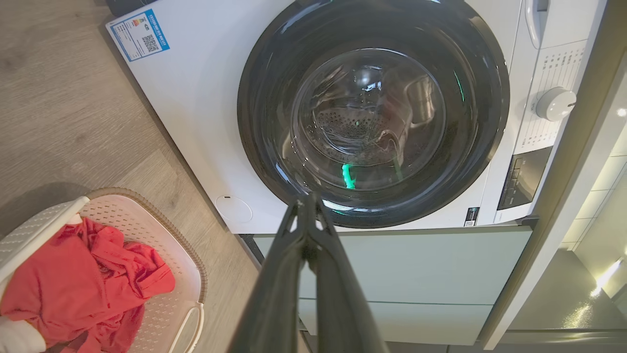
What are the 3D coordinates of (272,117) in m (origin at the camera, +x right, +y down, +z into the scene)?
(-0.078, -0.102, 0.471)

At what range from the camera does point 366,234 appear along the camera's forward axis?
68.8cm

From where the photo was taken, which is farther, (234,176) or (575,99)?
(234,176)

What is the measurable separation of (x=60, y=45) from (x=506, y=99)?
2.505 feet

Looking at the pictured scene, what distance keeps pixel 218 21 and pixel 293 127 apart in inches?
8.88

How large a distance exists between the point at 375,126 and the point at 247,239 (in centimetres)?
59.6

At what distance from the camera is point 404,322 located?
3.347 feet

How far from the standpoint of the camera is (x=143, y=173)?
52.9 centimetres

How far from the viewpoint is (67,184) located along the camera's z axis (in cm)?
39.0

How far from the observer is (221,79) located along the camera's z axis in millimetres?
463

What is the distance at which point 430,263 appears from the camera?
0.73 m

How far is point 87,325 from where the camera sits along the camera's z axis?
1.128ft

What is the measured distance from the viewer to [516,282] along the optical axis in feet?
2.46

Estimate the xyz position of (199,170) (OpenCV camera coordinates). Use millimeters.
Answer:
(-297, 2, 628)

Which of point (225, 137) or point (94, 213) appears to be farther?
point (225, 137)

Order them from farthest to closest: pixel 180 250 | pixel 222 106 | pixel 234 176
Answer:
pixel 234 176
pixel 222 106
pixel 180 250

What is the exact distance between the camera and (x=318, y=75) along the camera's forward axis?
43.8 cm

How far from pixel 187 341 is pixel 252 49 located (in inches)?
20.15

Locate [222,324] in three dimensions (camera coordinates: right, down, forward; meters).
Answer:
(-0.282, 0.485, 0.742)

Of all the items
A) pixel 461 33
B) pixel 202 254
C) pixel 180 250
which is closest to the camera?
pixel 461 33

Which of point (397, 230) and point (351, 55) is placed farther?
point (397, 230)

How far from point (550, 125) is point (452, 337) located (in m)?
1.07

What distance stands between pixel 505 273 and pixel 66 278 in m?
1.03
